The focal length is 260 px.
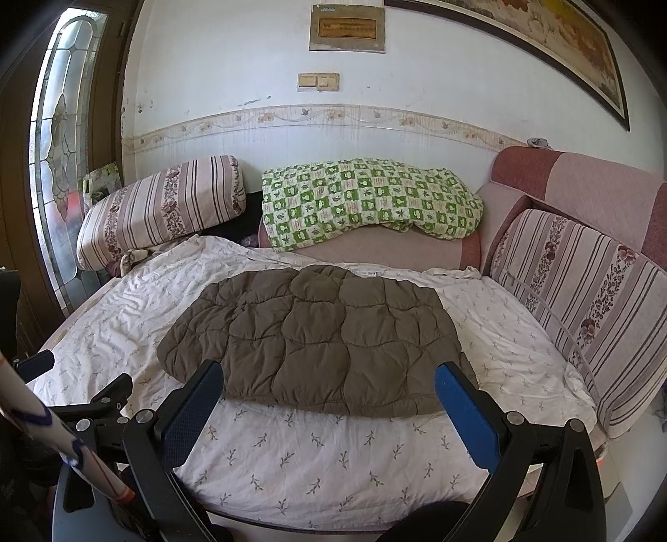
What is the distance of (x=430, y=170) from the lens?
0.868 metres

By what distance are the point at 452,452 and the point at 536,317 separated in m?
0.532

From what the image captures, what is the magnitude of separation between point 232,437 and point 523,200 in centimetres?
108.1

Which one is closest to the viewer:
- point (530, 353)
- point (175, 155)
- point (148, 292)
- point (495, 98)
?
point (530, 353)

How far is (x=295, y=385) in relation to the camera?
0.338m

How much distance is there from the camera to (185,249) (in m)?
0.817

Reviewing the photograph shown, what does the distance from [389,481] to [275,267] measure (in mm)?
688

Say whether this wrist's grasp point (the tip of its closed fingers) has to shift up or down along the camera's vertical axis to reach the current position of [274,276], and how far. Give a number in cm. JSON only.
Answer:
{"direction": "up", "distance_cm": 5.9}

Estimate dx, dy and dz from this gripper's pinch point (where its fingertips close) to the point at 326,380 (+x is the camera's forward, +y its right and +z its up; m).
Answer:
(0.215, -0.005, -0.094)

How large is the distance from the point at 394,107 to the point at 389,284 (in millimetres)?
839

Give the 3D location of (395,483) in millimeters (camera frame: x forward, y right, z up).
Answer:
(259, 87, -259)

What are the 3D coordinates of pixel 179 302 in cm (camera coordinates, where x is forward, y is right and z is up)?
(60.5, -40.2, -3.9)

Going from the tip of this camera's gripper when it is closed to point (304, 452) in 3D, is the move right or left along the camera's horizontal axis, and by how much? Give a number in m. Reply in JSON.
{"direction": "left", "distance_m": 0.036}

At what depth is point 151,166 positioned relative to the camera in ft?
3.309

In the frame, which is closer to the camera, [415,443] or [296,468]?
[296,468]

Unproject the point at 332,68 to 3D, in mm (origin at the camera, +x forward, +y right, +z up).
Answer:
(792, 10, 930)

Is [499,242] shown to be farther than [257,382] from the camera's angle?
Yes

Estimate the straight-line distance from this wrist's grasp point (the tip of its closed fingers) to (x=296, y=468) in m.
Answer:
0.258

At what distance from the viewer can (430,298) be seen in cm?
51.8

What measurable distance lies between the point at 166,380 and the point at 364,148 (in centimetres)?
105.2

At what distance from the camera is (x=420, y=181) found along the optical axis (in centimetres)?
76.4

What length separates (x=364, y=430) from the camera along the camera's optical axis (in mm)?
341

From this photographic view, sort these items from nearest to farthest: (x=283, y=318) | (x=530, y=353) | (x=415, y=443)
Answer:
(x=415, y=443) < (x=283, y=318) < (x=530, y=353)

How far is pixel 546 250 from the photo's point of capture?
55.2 centimetres

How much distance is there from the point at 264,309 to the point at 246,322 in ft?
0.131

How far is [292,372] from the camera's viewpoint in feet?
1.141
